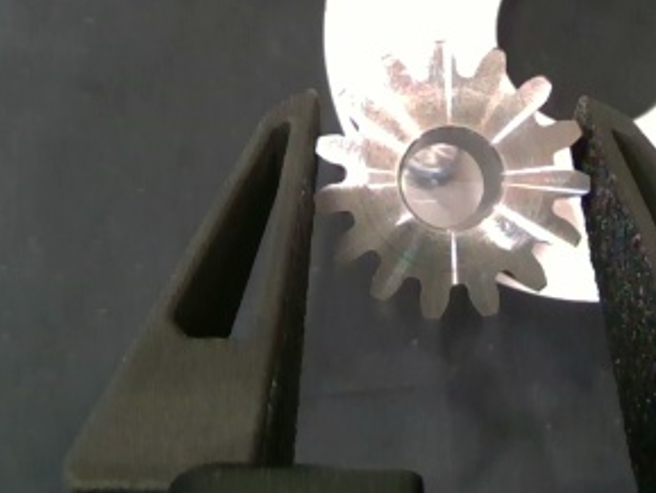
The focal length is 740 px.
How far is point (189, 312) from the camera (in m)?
0.08
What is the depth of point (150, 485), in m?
0.06
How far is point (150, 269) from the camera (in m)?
0.19
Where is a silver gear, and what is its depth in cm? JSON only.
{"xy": [452, 189], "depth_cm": 11.1}
